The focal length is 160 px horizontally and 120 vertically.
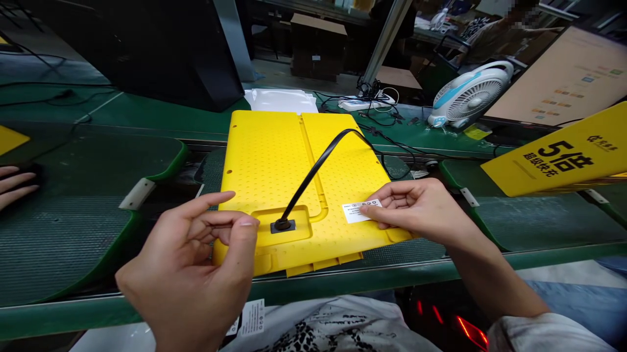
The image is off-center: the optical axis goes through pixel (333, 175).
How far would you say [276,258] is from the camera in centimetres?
15.0

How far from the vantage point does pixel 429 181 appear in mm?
167

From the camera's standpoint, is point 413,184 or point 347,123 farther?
point 347,123

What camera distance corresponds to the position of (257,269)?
5.41 inches

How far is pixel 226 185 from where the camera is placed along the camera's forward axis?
19.1 cm

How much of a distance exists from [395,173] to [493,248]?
36.2 cm

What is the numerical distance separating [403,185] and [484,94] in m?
0.735

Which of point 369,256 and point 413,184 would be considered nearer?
point 413,184

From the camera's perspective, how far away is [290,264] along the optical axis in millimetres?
151

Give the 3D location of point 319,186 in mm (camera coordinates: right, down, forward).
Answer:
(-19, 20, 211)

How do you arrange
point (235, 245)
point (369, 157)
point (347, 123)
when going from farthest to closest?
point (347, 123), point (369, 157), point (235, 245)

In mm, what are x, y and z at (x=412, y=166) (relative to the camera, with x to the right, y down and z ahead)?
(379, -55, 757)

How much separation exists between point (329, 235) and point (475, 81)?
30.84 inches

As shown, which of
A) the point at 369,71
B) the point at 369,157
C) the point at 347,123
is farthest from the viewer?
the point at 369,71

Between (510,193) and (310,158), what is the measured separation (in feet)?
2.383

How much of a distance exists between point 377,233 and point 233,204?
0.168 metres

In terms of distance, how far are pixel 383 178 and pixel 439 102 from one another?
2.035 feet

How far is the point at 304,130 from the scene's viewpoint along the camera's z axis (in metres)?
0.276

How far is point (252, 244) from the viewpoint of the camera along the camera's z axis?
0.123 meters

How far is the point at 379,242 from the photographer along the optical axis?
178 millimetres

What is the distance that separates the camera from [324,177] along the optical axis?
0.220 metres

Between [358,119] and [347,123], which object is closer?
[347,123]

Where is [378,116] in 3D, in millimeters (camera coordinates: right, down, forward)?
(192, -336, 668)
